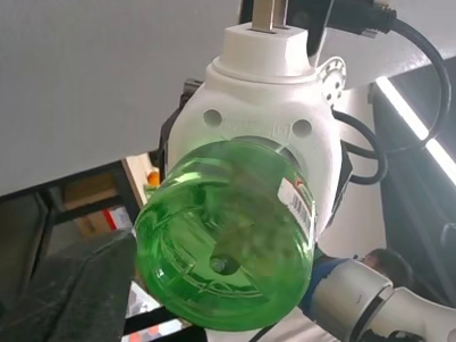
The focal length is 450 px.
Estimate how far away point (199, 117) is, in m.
0.137
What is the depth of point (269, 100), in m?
0.132
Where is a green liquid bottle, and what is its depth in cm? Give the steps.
Pixel: (225, 232)
Edge pixels: (224, 141), (224, 330)
Apparent span = 330 - 141 = 189 px
True span ≈ 5.1 cm
Distance from the camera = focal length × true span / apparent span = 450 × 5.1 / 189 = 12.1 cm
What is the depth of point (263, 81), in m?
0.131
